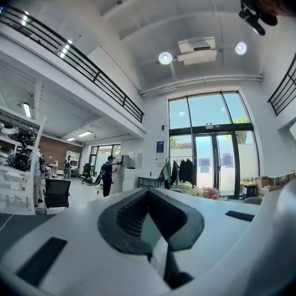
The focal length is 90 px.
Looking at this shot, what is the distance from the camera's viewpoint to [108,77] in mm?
2171

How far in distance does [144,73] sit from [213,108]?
3.810 meters

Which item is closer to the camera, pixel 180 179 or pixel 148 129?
pixel 180 179

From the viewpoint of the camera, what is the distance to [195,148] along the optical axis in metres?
3.077

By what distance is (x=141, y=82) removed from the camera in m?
3.850

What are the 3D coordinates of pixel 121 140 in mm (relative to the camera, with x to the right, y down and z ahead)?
(-1390, -403, 4398)

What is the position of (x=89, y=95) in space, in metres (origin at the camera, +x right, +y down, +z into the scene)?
(-1.323, -1.177, 1.576)

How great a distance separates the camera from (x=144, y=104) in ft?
14.250

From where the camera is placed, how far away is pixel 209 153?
282.4cm

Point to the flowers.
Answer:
[210,192]

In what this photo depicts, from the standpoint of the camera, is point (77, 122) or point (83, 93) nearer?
point (83, 93)

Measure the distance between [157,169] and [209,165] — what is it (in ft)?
6.245

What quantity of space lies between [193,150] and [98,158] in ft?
18.160

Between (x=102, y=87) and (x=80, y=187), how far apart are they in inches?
177.74

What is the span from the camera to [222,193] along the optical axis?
2.295 m

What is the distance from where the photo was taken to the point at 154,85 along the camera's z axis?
13.704 ft

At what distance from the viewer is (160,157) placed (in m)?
3.299

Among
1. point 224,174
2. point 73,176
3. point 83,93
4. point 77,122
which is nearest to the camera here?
point 83,93
